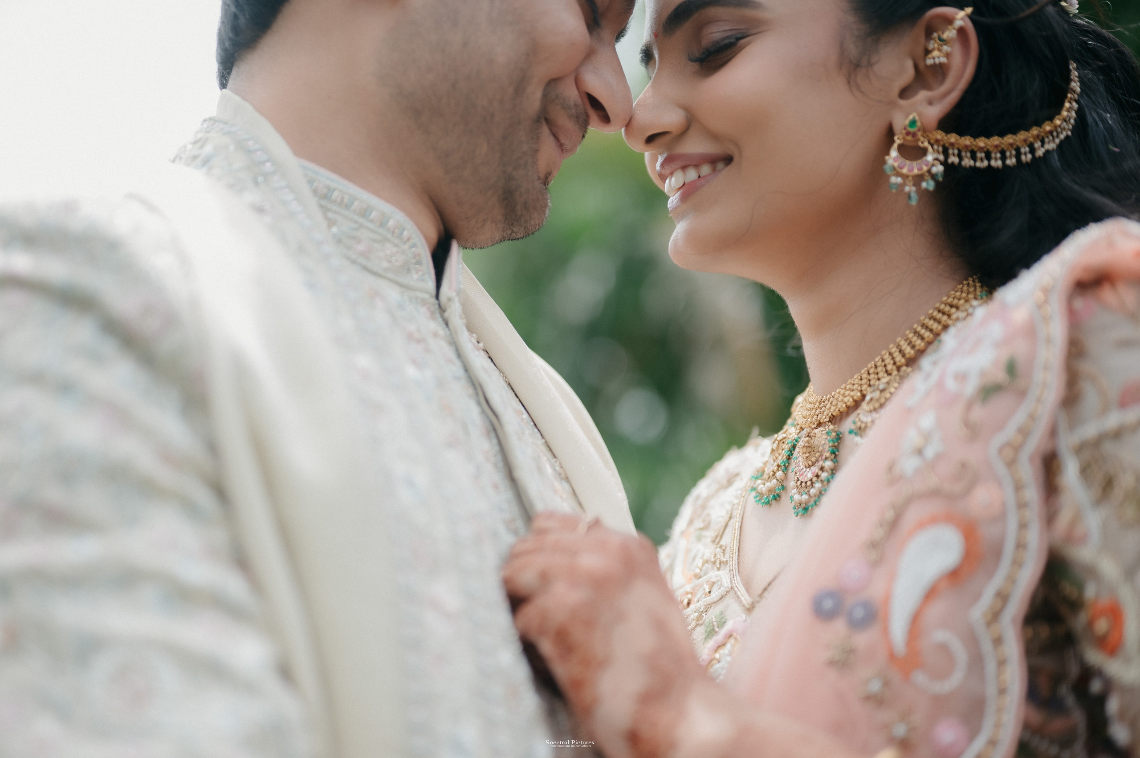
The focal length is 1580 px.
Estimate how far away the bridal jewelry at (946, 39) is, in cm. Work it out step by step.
Edges: (966, 7), (937, 64)
True span ~ 3.1 cm
Apparent span = sqrt((966 - 937)**2 + (64 - 7)**2) = 64 px
Distance from the camera = focal length * true span / apparent span = 1580 * 3.1 / 64 = 76.5 cm
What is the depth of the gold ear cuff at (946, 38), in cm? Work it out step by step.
Edges: (965, 7), (937, 64)
True span ~ 3.1 cm
Apparent span = sqrt((965 - 937)**2 + (64 - 7)**2) = 64 px
Distance from the camera = focal length * true span / apparent span = 1580 * 3.1 / 64 = 76.5 cm
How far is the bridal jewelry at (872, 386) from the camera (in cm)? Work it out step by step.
Edges: (976, 277), (790, 502)
True span ~ 15.0 cm
Apparent span = sqrt((976 - 790)**2 + (502 - 277)**2) = 292 px
Distance from the camera = focal length * true span / apparent span = 1580 * 15.0 / 292 = 81.2 cm
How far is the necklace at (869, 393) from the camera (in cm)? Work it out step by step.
Edges: (975, 277), (789, 502)
True span ~ 15.0 cm
Apparent span = sqrt((975 - 789)**2 + (502 - 277)**2) = 292 px
Distance from the camera = focal length * true span / apparent span = 1580 * 15.0 / 292 = 81.2 cm
